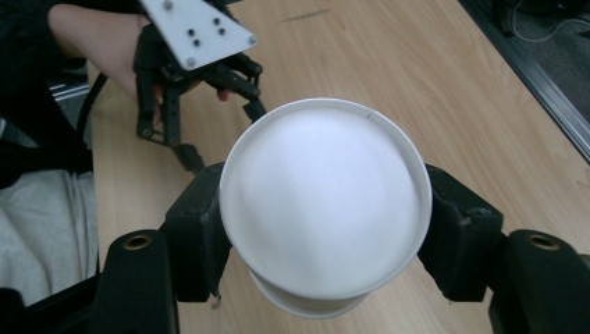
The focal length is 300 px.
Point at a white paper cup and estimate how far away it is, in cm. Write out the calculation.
Location: (326, 195)
Edges: (263, 116), (385, 283)
Span in pixels = √((385 - 263)² + (283 - 116)²) = 207 px
Physical span ≈ 5.4 cm
Distance = focal length · physical span / span in pixels = 300 · 5.4 / 207 = 7.8 cm
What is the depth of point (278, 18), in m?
0.489
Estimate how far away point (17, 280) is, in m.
0.303
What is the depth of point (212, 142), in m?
0.406
